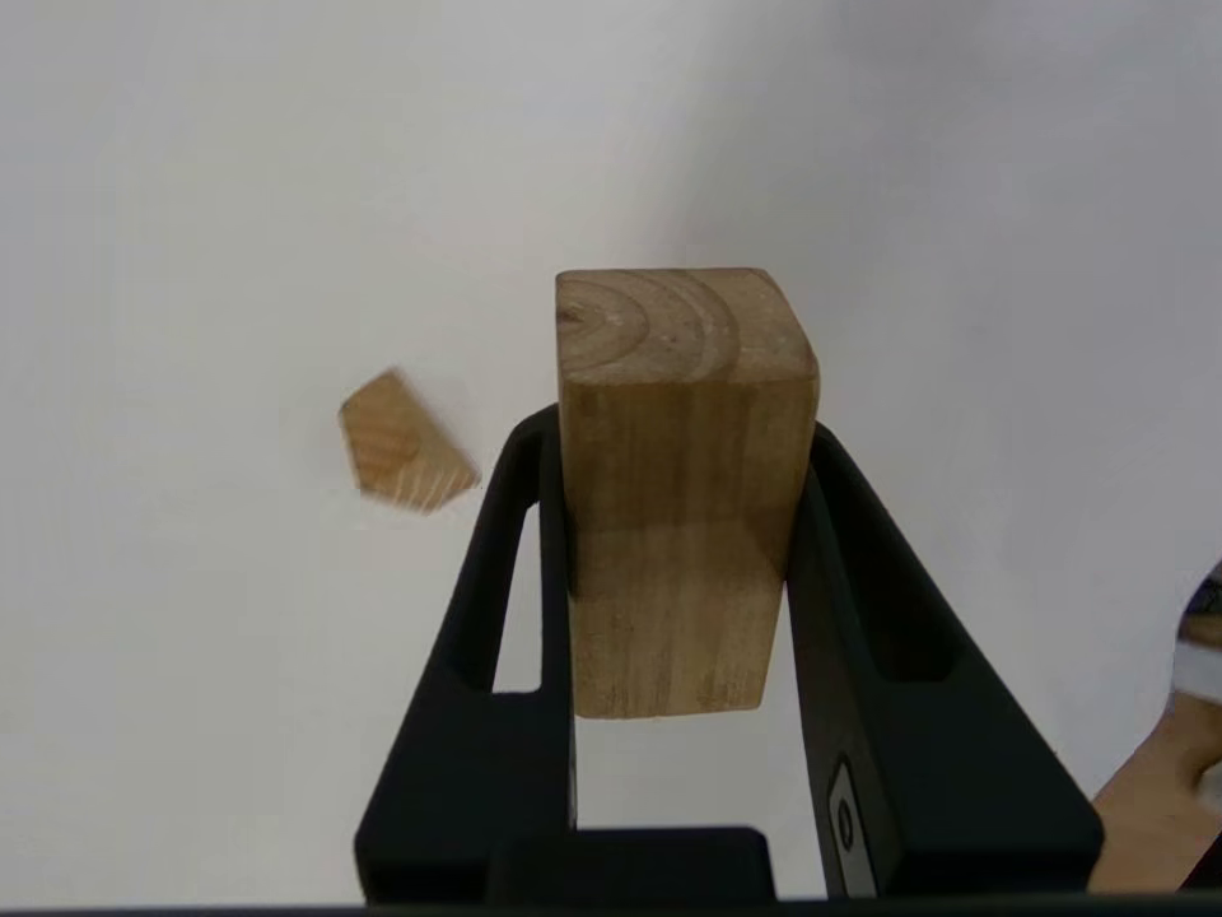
Q1. How wide must the gripper open to fit around the triangular building block at <401, 443>?
1: 1.3 inches
2: 0.9 inches
A1. 1

Q2. dist the arched building block at <682, 484> to the triangular building block at <401, 443>?
1: 16.7 inches
2: 4.5 inches
3: 7.0 inches
4: 10.8 inches
A2. 3

Q3. how long the triangular building block at <401, 443> is?
1: 1.9 inches
2: 1.0 inches
3: 0.5 inches
A3. 1

